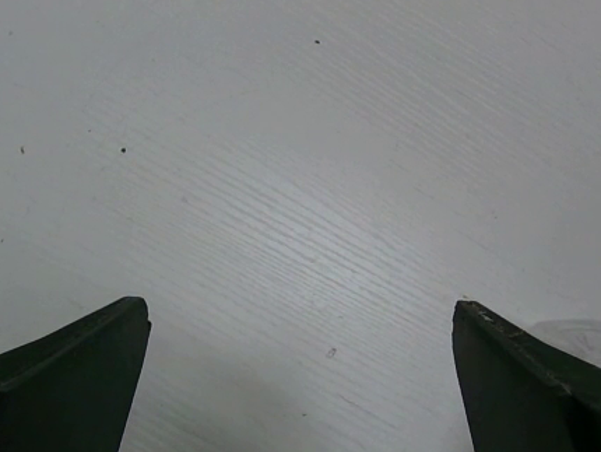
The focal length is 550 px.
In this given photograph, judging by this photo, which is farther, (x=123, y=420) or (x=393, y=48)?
(x=393, y=48)

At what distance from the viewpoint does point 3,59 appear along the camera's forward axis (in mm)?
257

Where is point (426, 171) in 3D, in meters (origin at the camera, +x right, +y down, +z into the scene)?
(0.066, -0.028, 0.286)

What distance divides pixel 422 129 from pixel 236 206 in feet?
0.355

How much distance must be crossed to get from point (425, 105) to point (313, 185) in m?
0.079

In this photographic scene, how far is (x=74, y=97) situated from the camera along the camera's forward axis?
0.851 feet

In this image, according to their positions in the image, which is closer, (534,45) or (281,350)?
(281,350)

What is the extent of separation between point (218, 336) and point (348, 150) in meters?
0.113

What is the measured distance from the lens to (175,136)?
0.264m

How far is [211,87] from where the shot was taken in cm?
27.4

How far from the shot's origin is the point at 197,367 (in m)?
0.240

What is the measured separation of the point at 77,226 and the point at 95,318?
0.431 feet

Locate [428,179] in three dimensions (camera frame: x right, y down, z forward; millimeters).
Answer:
(67, -24, 285)

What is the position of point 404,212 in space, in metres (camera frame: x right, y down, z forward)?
(0.053, -0.007, 0.278)

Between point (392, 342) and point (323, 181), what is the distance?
0.279 ft

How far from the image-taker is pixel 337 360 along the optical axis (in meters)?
0.253

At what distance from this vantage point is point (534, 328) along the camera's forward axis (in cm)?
27.6

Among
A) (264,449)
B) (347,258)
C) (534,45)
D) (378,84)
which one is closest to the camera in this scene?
(264,449)

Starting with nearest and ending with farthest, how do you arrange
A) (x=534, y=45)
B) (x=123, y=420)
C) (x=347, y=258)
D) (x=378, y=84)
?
(x=123, y=420)
(x=347, y=258)
(x=378, y=84)
(x=534, y=45)

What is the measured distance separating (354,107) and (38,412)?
226 mm

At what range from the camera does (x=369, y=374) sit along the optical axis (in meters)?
0.254

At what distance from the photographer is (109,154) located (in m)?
0.256

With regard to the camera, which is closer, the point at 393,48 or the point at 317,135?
the point at 317,135
